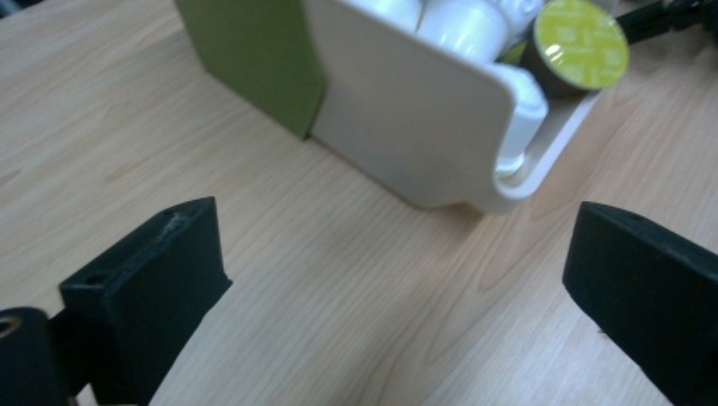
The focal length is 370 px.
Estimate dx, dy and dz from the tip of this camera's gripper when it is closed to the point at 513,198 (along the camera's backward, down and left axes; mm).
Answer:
(-50, -10, -59)

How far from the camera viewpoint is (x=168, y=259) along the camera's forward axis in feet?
0.223

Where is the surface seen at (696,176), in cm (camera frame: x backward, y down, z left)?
(-23.5, -1.7, -21.7)

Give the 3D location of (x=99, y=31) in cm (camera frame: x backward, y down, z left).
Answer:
(-32.9, -15.6, 23.5)

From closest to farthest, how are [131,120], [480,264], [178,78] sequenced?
[480,264]
[131,120]
[178,78]

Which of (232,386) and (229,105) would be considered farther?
(229,105)

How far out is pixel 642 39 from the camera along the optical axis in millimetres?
282

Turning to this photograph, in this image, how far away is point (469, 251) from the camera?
211 millimetres

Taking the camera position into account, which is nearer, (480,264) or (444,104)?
(444,104)

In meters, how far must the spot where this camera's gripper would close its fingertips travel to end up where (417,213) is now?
0.114

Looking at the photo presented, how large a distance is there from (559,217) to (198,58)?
298mm

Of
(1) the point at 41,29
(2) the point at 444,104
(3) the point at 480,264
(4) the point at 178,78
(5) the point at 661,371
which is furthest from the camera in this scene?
(1) the point at 41,29

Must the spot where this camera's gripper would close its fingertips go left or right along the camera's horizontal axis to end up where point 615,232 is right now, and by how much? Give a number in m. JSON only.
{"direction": "right", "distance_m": 0.041}

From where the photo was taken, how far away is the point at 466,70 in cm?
12.8

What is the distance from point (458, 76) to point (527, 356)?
139mm

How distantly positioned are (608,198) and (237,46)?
24.9cm

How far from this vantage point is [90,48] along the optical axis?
1.036 feet

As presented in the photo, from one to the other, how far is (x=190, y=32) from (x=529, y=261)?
0.898ft

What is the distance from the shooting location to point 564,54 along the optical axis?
18.2 centimetres

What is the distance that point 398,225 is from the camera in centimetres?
22.0

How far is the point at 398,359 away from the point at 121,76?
301 mm

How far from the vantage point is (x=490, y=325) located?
189 millimetres

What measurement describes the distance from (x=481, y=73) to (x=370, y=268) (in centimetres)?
12.0

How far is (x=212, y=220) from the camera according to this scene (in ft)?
0.268

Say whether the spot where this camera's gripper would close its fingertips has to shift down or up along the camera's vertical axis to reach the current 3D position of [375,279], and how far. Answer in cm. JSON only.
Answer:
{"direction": "down", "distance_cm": 3.5}

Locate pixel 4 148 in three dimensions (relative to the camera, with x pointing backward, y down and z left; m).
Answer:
(-0.258, -0.039, 0.250)

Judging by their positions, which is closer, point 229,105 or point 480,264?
point 480,264
